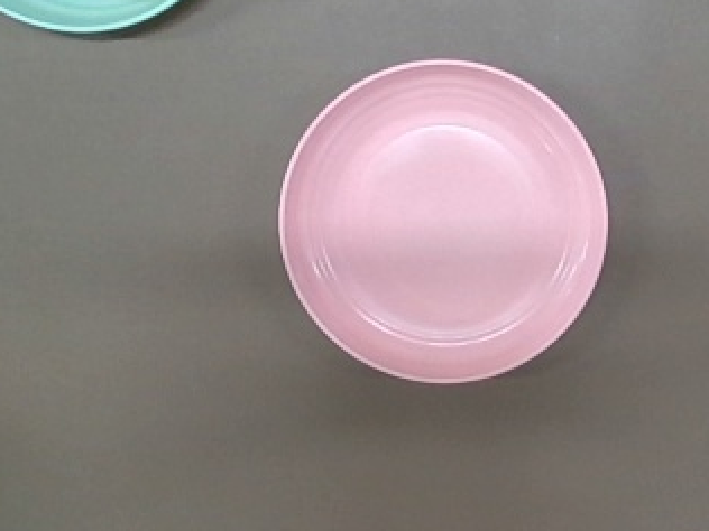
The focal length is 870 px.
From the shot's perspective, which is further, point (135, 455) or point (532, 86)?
point (135, 455)

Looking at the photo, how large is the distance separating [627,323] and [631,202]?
0.257ft

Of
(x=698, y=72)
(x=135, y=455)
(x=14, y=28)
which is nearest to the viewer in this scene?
(x=698, y=72)

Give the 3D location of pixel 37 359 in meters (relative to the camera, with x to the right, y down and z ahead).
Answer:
(-0.204, 0.061, 0.596)

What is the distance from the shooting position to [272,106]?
54.3 centimetres

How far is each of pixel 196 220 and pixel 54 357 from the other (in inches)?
5.20

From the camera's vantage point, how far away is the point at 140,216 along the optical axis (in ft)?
1.862

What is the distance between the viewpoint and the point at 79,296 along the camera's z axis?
0.583m

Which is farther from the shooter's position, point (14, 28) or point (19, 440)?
point (19, 440)

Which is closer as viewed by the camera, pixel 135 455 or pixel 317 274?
pixel 317 274

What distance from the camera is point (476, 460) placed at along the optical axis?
0.573 m

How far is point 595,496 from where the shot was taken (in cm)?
56.7

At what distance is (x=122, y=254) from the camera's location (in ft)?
1.883

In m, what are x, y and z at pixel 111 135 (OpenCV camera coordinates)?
(-0.149, -0.081, 0.559)

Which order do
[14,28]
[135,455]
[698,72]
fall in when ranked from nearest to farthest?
1. [698,72]
2. [14,28]
3. [135,455]

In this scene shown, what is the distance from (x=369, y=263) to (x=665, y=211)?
0.188 m

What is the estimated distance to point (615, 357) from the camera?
0.547 meters

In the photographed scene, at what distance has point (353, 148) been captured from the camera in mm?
536

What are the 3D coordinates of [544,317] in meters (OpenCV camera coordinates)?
(0.118, 0.032, 0.530)

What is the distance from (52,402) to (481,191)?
313 mm

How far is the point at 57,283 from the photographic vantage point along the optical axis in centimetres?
58.3

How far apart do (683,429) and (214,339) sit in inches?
12.22

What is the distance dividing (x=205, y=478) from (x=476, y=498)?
0.181 meters
